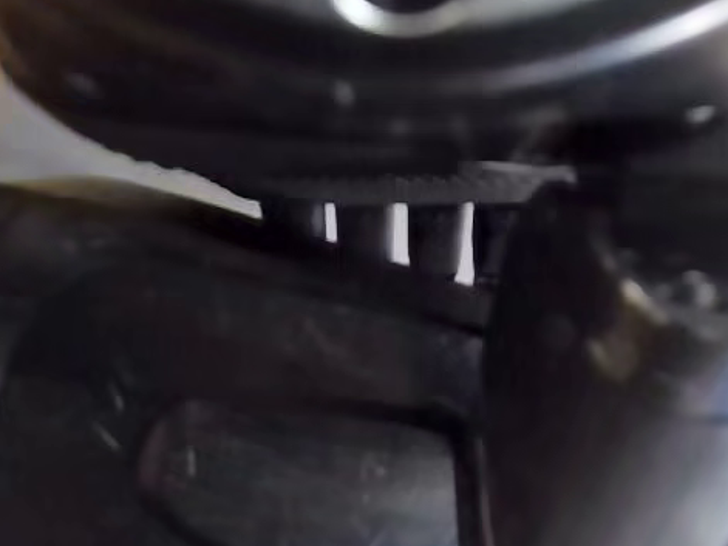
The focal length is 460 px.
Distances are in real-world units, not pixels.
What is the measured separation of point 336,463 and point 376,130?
0.181ft

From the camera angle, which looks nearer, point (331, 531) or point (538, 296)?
point (538, 296)

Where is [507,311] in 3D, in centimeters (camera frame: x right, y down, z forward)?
(2.0, 0.5, 6.1)

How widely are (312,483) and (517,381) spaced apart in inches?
1.65

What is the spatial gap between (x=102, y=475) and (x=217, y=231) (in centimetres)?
4.8

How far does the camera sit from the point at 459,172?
6.2 cm

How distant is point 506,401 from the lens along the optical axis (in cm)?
6.2

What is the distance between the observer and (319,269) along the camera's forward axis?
80 millimetres

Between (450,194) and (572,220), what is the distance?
23mm

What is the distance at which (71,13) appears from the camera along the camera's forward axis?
50 mm

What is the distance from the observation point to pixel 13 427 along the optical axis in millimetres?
87

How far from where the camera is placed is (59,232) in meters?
0.082

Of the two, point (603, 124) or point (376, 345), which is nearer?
point (603, 124)

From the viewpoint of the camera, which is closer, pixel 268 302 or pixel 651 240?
pixel 651 240

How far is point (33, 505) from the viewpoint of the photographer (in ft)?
0.291

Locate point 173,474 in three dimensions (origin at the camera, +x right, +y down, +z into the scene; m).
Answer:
(-0.033, 0.035, 0.082)

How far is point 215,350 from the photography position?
0.261ft

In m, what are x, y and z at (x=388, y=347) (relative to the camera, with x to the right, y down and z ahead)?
(0.004, 0.012, 0.075)

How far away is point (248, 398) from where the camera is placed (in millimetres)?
79

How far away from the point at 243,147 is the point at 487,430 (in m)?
0.052

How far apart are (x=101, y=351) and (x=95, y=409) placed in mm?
11
